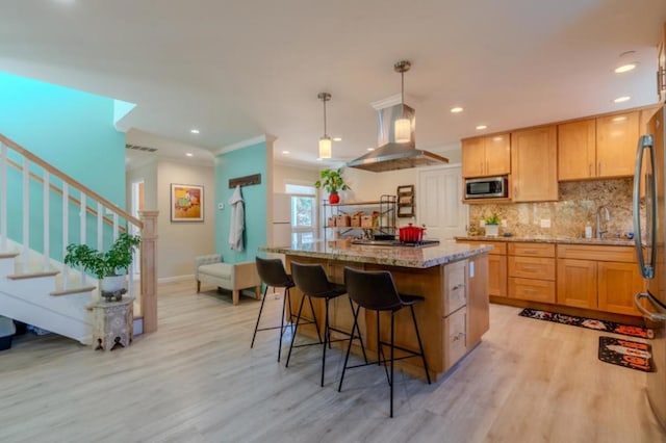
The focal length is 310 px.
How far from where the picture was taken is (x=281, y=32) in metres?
2.15

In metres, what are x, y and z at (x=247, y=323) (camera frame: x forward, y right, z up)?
(3.60, -0.98, -1.17)

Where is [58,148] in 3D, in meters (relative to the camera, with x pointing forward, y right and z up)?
(4.02, -3.50, 0.94)

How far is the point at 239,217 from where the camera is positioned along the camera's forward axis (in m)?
5.06

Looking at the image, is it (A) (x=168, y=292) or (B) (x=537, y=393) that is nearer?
(B) (x=537, y=393)

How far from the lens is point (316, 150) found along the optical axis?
578 cm

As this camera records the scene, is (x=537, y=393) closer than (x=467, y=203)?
Yes

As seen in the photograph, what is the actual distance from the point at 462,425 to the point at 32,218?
4850 millimetres

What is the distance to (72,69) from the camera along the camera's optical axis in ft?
8.73

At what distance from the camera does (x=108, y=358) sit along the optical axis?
8.87 feet

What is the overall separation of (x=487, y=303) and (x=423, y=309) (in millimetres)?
1091

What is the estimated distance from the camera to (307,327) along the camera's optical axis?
3.19m

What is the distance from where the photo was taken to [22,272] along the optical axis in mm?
2783

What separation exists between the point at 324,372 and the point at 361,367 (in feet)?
1.17

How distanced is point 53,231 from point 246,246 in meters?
2.38

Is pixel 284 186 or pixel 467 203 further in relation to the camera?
pixel 284 186

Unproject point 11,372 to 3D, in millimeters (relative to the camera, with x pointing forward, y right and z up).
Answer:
(2457, -2506, -1182)

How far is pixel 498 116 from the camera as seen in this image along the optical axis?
3869mm

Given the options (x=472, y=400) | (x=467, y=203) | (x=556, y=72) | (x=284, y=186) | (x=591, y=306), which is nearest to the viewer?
(x=472, y=400)

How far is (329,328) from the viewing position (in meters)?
2.87

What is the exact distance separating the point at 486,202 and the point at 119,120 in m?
5.19

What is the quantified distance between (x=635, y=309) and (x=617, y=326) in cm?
25

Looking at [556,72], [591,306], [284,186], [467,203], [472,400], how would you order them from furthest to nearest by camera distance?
[284,186] > [467,203] > [591,306] > [556,72] > [472,400]
